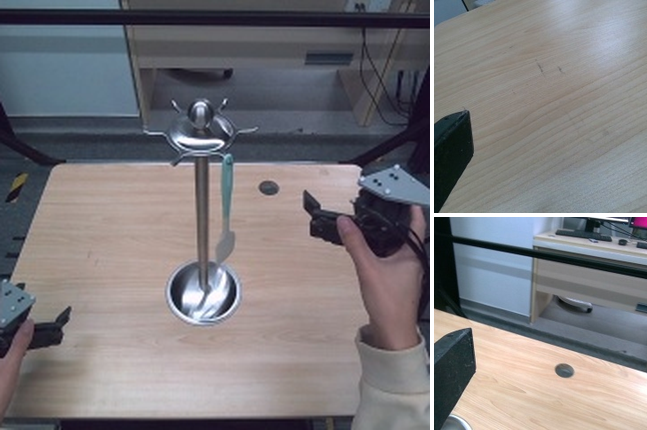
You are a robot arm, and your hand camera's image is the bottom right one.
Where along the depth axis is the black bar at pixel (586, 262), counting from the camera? It's roughly 101.1 centimetres from the lens.
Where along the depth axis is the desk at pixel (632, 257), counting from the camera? It's roughly 118.7 centimetres from the lens.
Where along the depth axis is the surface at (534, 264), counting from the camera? It's roughly 148.0 centimetres from the lens.
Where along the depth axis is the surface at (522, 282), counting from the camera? It's roughly 156.1 centimetres from the lens.
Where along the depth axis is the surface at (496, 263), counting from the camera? It's roughly 155.7 centimetres from the lens.
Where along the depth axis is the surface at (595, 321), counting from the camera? It's roughly 187.1 centimetres from the lens.
